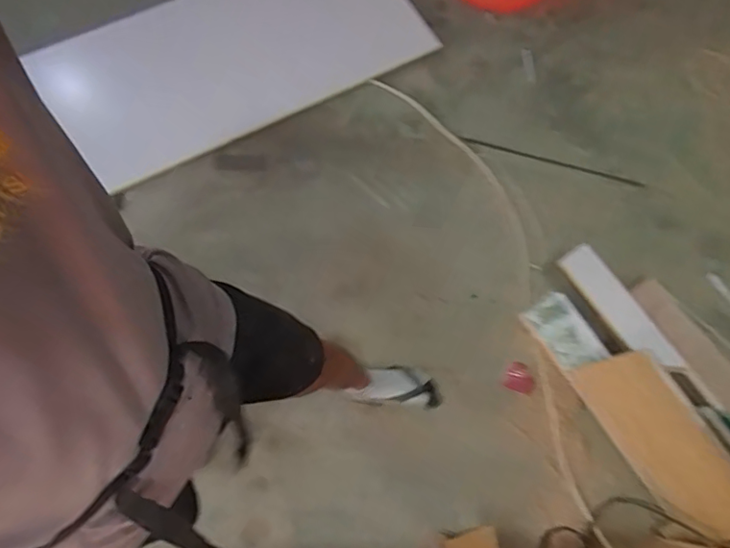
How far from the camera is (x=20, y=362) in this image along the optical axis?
0.295 meters

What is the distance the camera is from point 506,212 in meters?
1.757

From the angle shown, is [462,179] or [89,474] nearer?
[89,474]

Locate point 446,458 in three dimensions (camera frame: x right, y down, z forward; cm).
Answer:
(22.3, 50.5, 149.6)

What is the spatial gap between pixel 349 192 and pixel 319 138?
0.248 metres

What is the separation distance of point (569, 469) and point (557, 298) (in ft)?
1.601

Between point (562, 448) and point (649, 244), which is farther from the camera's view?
point (649, 244)

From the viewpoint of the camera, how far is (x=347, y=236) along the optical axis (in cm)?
178.2

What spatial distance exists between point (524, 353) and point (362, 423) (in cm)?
51.6

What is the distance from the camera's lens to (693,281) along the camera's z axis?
1.799 meters

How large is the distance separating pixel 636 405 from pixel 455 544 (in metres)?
0.575

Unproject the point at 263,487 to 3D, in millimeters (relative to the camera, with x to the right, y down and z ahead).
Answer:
(-272, 574, 1464)

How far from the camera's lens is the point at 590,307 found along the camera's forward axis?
1.628 metres

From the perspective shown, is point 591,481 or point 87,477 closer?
point 87,477

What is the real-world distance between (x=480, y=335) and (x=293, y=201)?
74.5 centimetres

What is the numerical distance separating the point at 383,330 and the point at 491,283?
0.361 meters

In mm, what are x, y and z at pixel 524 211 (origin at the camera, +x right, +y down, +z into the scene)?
(562, -221, 1914)

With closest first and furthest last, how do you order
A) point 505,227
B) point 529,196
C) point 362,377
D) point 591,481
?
point 362,377 → point 591,481 → point 505,227 → point 529,196

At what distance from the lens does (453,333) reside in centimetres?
164.7

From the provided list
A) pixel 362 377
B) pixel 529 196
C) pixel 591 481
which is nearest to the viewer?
pixel 362 377

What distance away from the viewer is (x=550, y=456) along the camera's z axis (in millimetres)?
1496

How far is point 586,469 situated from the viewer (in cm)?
148.7

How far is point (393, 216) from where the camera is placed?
1814 millimetres
